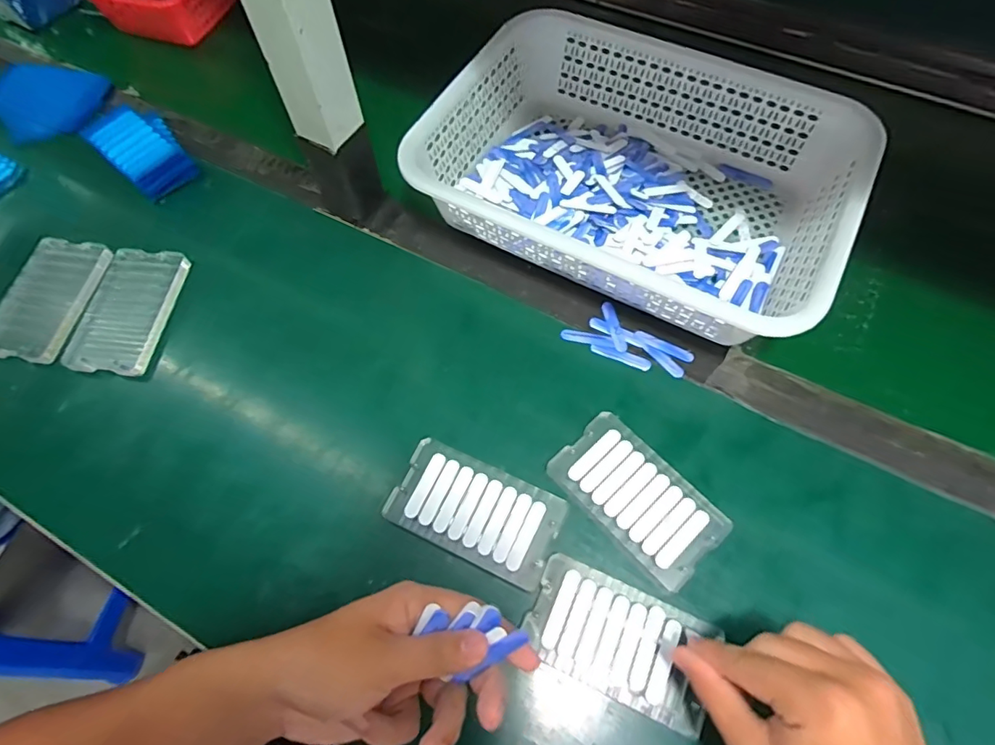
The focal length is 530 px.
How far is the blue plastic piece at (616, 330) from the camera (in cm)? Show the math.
Edge pixels: (602, 303), (625, 352)
Real size ≈ 4.7 cm
Apparent size = sqrt((625 - 602)^2 + (352 - 303)^2) = 54 px
Depth = focal length * real size / apparent size = 530 * 4.7 / 54 = 46.1 cm
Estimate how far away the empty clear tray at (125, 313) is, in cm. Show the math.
Edge pixels: (145, 251), (92, 372)
Real size ≈ 11.7 cm
Apparent size = sqrt((145 - 92)^2 + (372 - 251)^2) = 132 px
Depth = focal length * real size / apparent size = 530 * 11.7 / 132 = 47.0 cm
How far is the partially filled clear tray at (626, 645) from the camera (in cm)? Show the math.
Edge pixels: (521, 627), (696, 701)
Real size ≈ 12.5 cm
Apparent size = sqrt((696 - 521)^2 + (701 - 627)^2) = 190 px
Depth = focal length * real size / apparent size = 530 * 12.5 / 190 = 34.9 cm
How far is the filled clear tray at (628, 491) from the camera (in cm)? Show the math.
Edge pixels: (564, 446), (694, 572)
Real size ≈ 13.4 cm
Apparent size = sqrt((694 - 564)^2 + (572 - 446)^2) = 181 px
Depth = focal length * real size / apparent size = 530 * 13.4 / 181 = 39.2 cm
